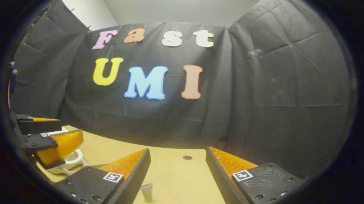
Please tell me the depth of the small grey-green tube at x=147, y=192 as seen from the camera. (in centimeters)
Roughly 26.3 cm.

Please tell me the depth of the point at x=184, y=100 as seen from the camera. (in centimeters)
Roughly 83.5 cm.

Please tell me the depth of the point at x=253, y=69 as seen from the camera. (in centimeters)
Roughly 70.9 cm.

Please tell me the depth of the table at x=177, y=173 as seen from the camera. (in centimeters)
Roughly 43.4 cm.

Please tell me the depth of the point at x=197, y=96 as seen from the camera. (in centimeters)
Roughly 84.4 cm.

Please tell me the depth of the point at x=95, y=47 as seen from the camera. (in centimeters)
Roughly 83.9 cm.

